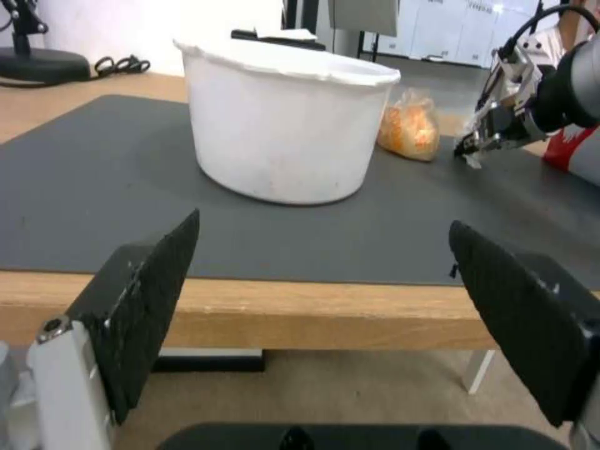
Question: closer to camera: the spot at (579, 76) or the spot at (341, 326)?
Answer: the spot at (341, 326)

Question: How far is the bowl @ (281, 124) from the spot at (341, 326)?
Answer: about 13.0 centimeters

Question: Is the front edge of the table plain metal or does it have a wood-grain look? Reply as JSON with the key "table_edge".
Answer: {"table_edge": "wood-grain"}

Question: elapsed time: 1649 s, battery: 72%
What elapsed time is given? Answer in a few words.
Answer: 1649 s

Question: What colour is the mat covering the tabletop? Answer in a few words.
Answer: Dark grey

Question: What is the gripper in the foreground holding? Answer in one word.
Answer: Nothing

